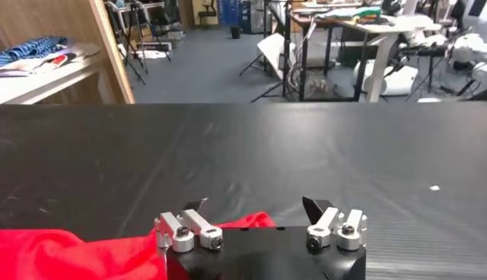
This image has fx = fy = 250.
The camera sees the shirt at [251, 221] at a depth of 0.253 meters.
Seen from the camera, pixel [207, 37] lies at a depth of 5.582 meters.
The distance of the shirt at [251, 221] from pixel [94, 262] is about 0.147 meters.
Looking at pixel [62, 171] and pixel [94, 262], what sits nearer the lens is pixel [94, 262].
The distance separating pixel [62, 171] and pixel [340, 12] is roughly 1.808 meters.
